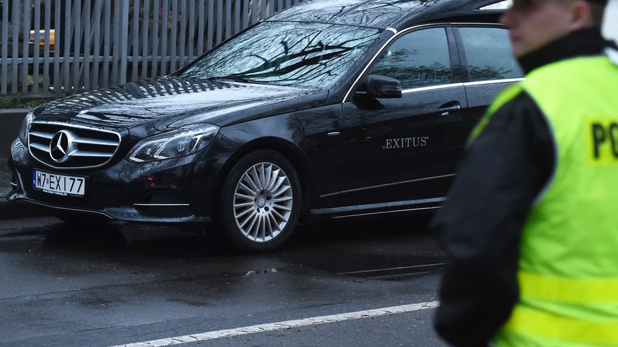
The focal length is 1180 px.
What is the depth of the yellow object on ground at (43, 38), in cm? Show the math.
Edge pixels: (28, 40), (55, 40)
Real span ≈ 26.7 cm
Apparent span = 55 − 28 = 27 px
Depth = focal length × real span ÷ apparent span = 1180 × 26.7 ÷ 27 = 1166.9 cm
